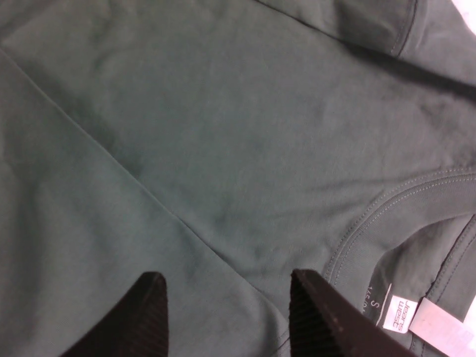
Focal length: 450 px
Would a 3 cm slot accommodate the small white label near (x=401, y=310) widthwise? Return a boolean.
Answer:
True
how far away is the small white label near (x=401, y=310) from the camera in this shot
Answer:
25.5 cm from the camera.
